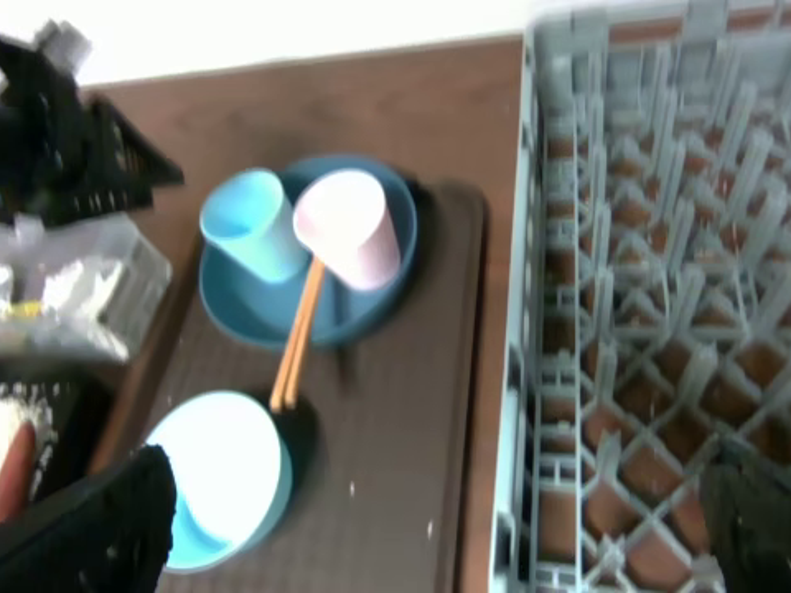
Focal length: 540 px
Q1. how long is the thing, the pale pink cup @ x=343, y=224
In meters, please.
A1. 0.101 m end to end.

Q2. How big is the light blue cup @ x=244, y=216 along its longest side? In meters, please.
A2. I'd put the light blue cup @ x=244, y=216 at 0.100 m.

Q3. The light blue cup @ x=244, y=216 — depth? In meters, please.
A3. Roughly 0.477 m.

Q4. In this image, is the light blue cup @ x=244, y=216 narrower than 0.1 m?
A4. yes

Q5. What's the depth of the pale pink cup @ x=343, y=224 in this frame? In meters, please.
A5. It's 0.431 m away.

